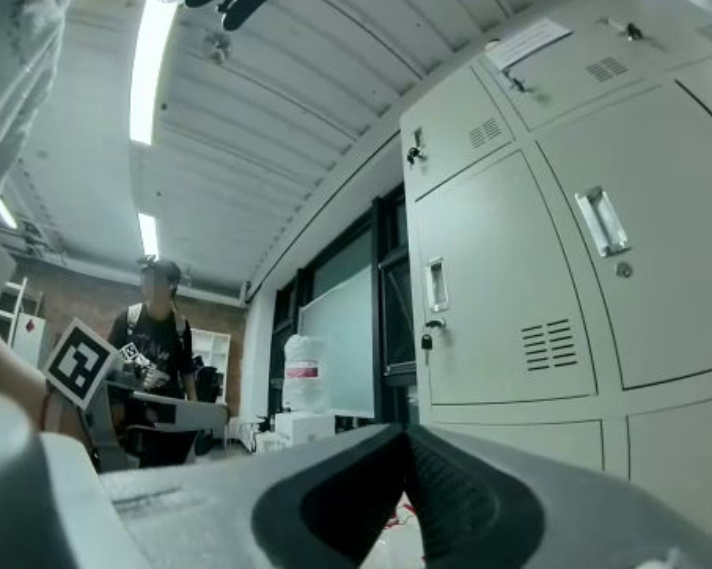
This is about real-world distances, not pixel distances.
Distance (the spot at [418, 233], the spot at [544, 445]):
0.46 meters
Distance (the spot at [346, 186], the spot at [316, 126]):
0.57 meters
Distance (the spot at [233, 334], the spot at [326, 154]):
3.76 meters
the spot at [418, 233]-the spot at [544, 445] closer to camera:
The spot at [544, 445]
closer: the spot at [233, 334] or the spot at [346, 186]:
The spot at [346, 186]
depth at the spot at [316, 126]:
1.85 meters
sensor-to-spot at [333, 195] distance:
2.28 meters
